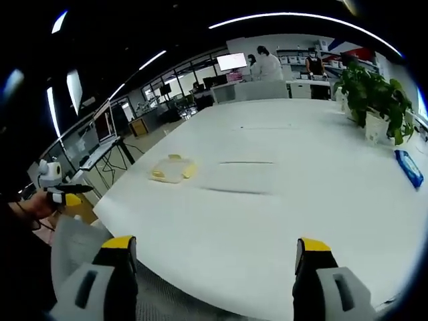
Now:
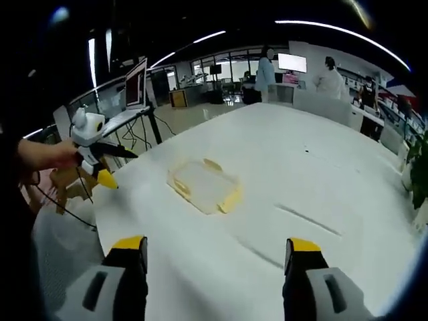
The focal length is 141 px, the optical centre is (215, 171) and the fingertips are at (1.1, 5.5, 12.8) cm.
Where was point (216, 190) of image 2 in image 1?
[179, 168]
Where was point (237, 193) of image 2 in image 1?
[194, 165]
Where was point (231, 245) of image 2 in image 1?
[195, 191]
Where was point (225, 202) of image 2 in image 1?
[186, 172]
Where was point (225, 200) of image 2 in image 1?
[186, 170]
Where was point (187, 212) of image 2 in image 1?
[164, 186]
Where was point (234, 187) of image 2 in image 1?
[190, 163]
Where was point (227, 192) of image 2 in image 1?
[187, 166]
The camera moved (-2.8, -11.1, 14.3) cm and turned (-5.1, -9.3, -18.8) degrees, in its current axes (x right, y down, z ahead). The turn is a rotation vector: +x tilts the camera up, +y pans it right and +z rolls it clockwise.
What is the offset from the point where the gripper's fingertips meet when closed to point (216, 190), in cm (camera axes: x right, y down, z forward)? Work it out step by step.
Same point in image 1: (179, 168)
Lens distortion: small
With the camera's turn undone = (179, 168) rotated by (5.1, 9.3, 18.8) degrees = (207, 148)
Shift in y = 148 - 190 = -42 px
Pixels from centre = 148 - 171 = -23 px
Depth = (focal length * move down - pixels from centre * move ahead) / shift = (141 * (-11.1) - (-23) * 14.3) / (-42) = (-1565.1 - (-328.9)) / (-42) = -1236.2 / (-42) = 29.4 cm
Right of the camera = (x - centre x) * depth / focal length = (216 - 215) * 29.4 / 141 = 0.2 cm
Down from the camera = (y - centre y) * depth / focal length = (190 - 171) * 29.4 / 141 = 4.0 cm
Offset = (right, down, depth) - fingertips = (0.2, 4.0, 29.4) - (1.1, 5.5, 12.8) = (-0.9, -1.5, 16.6) cm
Between the fingers? no
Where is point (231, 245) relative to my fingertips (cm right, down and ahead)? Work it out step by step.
Same point in image 1: (195, 191)
Lens distortion: too large to triangulate
Estimated depth: about 20.6 cm
Right of the camera: about 2.6 cm
Down from the camera: about 12.1 cm
Offset = (right, down, depth) - fingertips = (2.6, 12.1, 20.6) - (1.1, 5.5, 12.8) = (1.5, 6.6, 7.8) cm
Between the fingers? no
